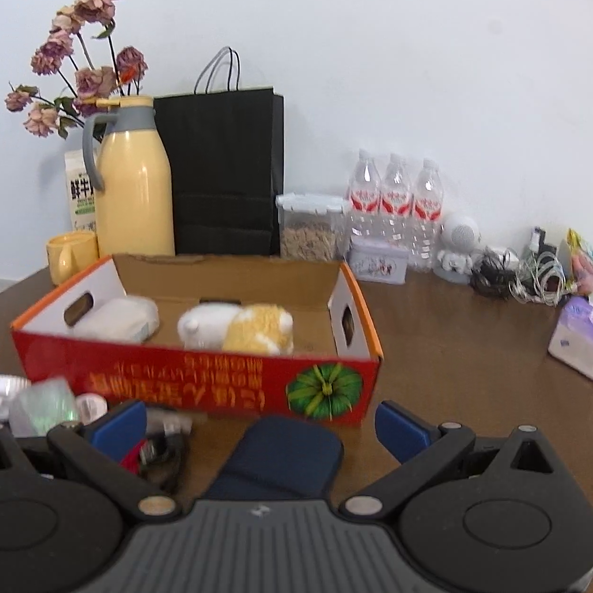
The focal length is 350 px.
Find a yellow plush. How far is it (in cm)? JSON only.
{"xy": [260, 329], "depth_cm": 31.8}
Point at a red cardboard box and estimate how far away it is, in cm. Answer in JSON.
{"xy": [326, 382], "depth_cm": 26.1}
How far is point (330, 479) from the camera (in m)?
0.212
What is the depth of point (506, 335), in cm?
43.1
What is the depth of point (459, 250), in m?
0.612
